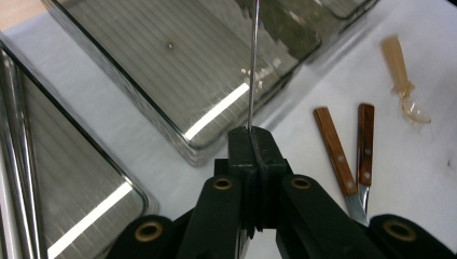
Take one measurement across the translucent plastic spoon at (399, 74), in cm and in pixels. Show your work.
Physical size ≈ 12.2 cm
Endpoints: (385, 38), (418, 122)
Size in pixels = √((418 - 385)² + (122 - 38)²) = 90 px
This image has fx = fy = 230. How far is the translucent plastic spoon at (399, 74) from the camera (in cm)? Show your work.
Depth = focal length × physical size / size in pixels = 230 × 12.2 / 90 = 31.2 cm
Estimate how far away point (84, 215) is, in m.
0.203
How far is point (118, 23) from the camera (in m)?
0.277
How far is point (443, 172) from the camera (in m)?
0.269
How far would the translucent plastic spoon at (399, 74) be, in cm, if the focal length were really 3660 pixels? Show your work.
Depth = focal length × physical size / size in pixels = 3660 × 12.2 / 90 = 496.1 cm
